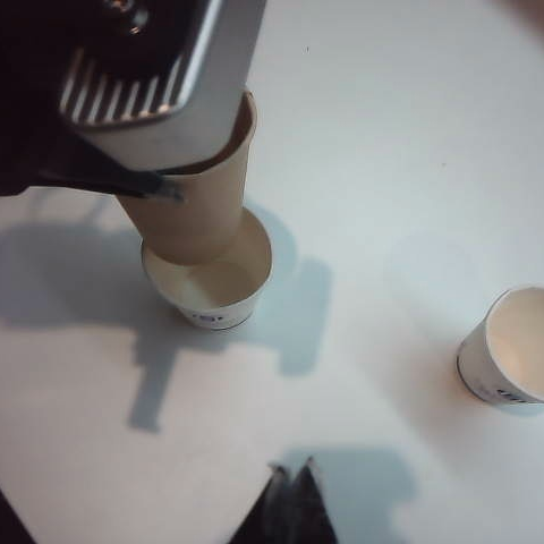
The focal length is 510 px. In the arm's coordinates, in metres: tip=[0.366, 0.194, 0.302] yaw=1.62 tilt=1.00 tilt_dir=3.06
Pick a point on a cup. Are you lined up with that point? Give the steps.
Cup: at (535, 348)
Where the gripper would land if it went straight down: (253, 499)
Offset right in the picture ≈ 0.193 m
Offset up in the picture ≈ 0.105 m
Picture right, in the arm's axes = (cos(yaw), sin(yaw)) = (cos(1.62), sin(1.62)) = (-0.049, 0.999)
Picture up, in the arm's axes = (-sin(yaw), cos(yaw)) = (-0.999, -0.049)
Move = offset right × picture right + offset up × picture up = 0.193 × (-0.049, 0.999) + 0.105 × (-0.999, -0.049) = (-0.114, 0.188) m
Target = tip + move = (0.366, 0.194) + (-0.114, 0.188) = (0.252, 0.382) m
Distance to move = √((-0.114)² + 0.188²) = 0.220 m
Lined up (within 0.02 m)? 0.220 ≥ 0.02, so no
